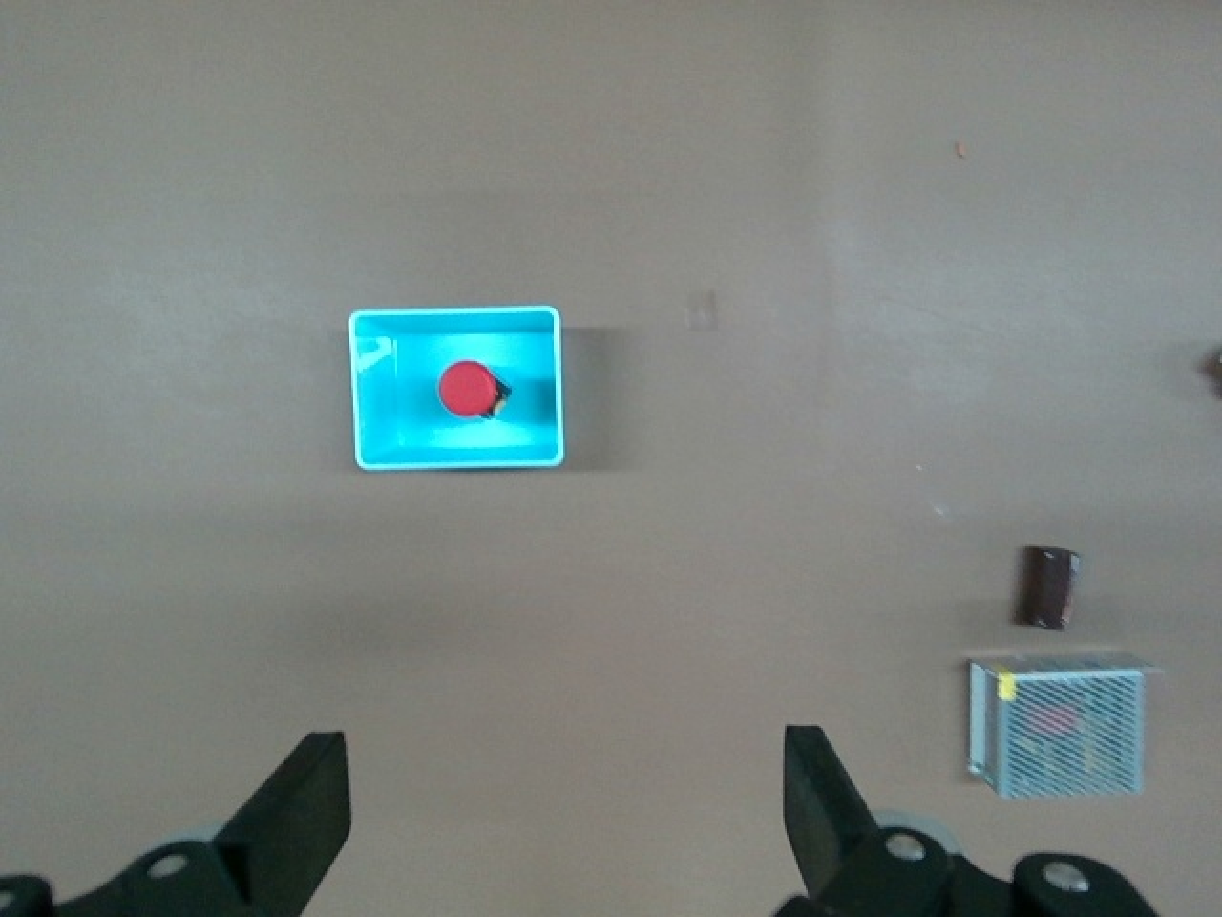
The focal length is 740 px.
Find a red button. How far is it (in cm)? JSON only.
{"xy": [466, 388], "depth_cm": 50.4}
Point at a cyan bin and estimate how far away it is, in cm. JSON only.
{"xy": [459, 316], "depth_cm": 53.0}
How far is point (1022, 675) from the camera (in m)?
0.573
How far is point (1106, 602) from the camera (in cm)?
59.2
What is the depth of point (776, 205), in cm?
56.0
